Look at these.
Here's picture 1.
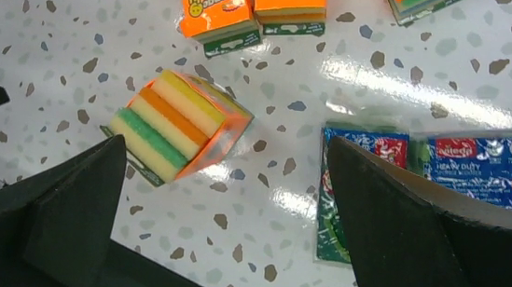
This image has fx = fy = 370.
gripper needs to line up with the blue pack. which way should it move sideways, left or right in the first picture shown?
right
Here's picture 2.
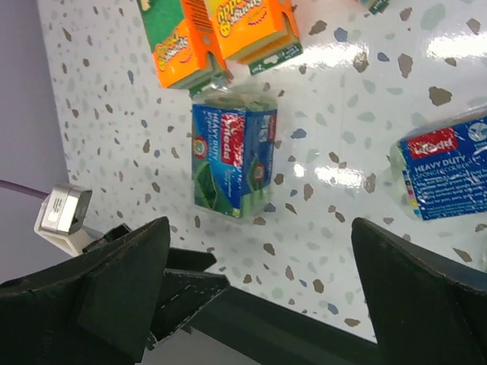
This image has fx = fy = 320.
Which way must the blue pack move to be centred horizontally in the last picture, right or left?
left
